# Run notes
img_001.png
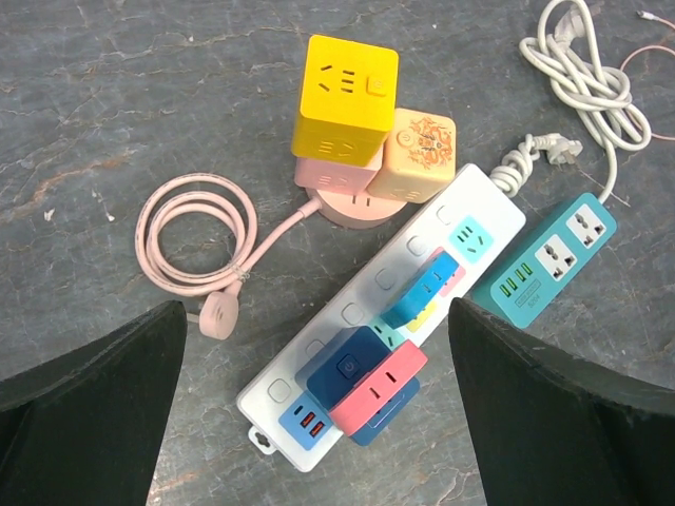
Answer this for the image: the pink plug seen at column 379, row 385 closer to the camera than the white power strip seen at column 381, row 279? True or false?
true
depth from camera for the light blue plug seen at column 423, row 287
Estimated at 33.4 cm.
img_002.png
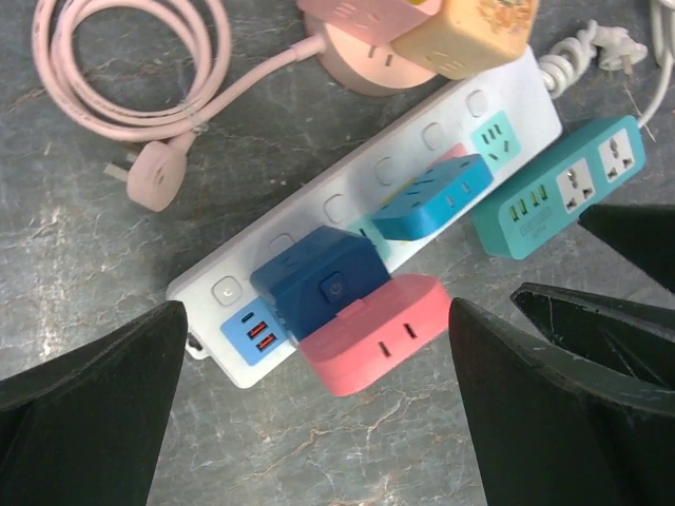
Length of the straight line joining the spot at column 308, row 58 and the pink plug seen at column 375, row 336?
My estimate is 20.0 cm.
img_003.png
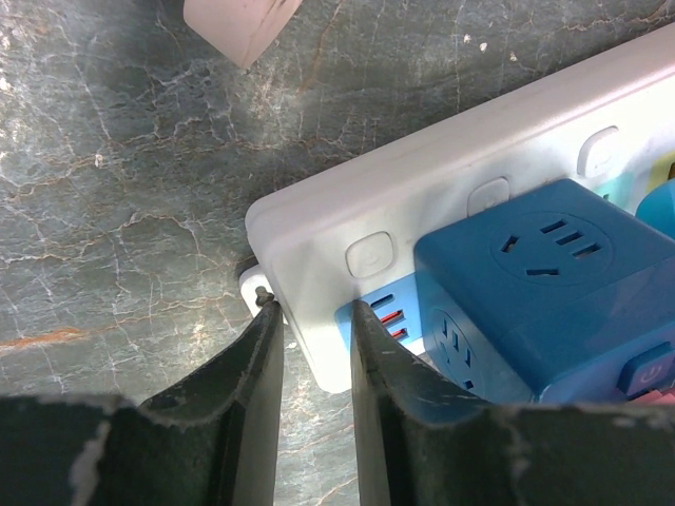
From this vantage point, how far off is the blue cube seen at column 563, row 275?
Somewhere near 11.7 cm.
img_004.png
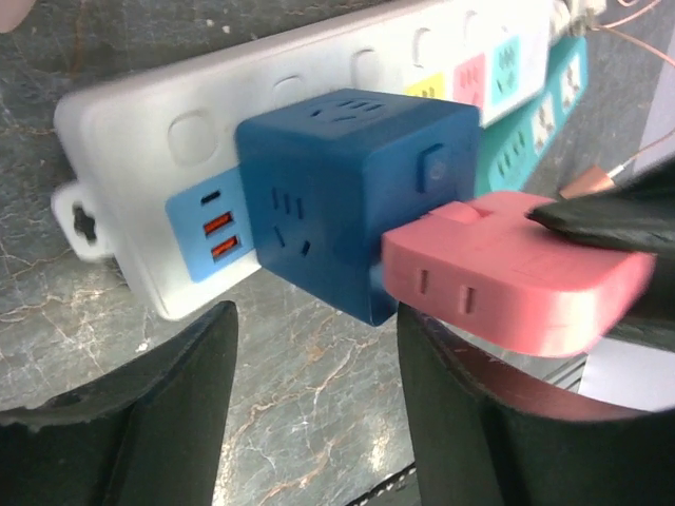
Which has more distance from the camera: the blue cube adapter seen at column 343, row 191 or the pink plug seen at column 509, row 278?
The blue cube adapter lies farther out.
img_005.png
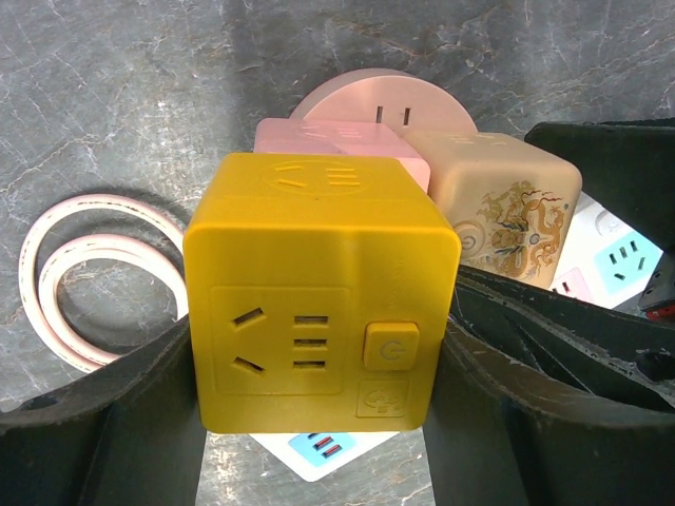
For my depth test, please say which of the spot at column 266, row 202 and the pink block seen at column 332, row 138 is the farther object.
Farther: the pink block seen at column 332, row 138
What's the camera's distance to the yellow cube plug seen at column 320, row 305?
The camera is 10.0 cm from the yellow cube plug seen at column 320, row 305.
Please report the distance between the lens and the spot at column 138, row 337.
The camera is 26.5 cm from the spot at column 138, row 337.
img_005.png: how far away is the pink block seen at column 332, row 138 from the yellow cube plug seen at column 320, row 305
About 8.8 cm.
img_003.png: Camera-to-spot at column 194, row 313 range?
Looks like 16.5 cm.
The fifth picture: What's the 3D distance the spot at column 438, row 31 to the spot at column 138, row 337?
Just about 23.1 cm.
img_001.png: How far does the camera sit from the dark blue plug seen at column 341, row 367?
Approximately 30.2 cm.
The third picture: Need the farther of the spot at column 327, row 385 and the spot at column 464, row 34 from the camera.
The spot at column 327, row 385 is more distant.
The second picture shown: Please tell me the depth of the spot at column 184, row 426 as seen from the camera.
29.7 cm or so.
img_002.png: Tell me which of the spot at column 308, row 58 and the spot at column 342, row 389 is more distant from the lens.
My answer is the spot at column 308, row 58.
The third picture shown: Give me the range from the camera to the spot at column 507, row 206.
Depth: 14.0 cm.
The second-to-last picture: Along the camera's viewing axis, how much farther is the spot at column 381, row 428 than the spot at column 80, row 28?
About 20.1 cm.
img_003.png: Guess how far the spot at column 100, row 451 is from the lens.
Roughly 3.1 cm.
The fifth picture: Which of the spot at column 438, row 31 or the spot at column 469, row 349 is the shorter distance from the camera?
It looks like the spot at column 469, row 349 is nearer.
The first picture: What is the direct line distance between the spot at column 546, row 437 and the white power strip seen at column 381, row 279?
Close to 29.8 cm.
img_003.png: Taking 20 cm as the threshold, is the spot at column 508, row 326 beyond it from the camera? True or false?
false
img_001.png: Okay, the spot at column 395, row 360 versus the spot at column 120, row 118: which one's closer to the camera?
The spot at column 395, row 360 is nearer.
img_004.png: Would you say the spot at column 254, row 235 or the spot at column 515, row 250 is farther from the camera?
The spot at column 254, row 235, I'd say.
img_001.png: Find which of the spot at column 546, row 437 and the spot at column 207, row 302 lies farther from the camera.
The spot at column 207, row 302 is further.
